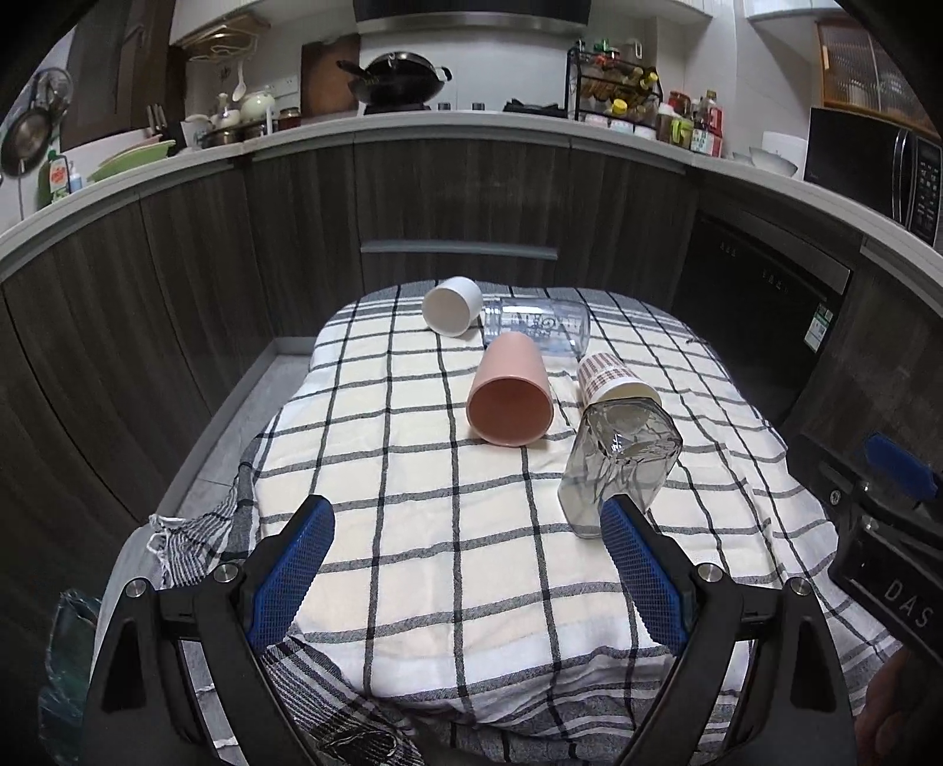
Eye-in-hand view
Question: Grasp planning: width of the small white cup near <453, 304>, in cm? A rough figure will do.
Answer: 7 cm

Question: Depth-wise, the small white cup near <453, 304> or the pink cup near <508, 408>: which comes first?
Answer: the pink cup

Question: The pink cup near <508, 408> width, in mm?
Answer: 65 mm

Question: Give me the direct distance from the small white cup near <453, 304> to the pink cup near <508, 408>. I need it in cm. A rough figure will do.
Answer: 18 cm

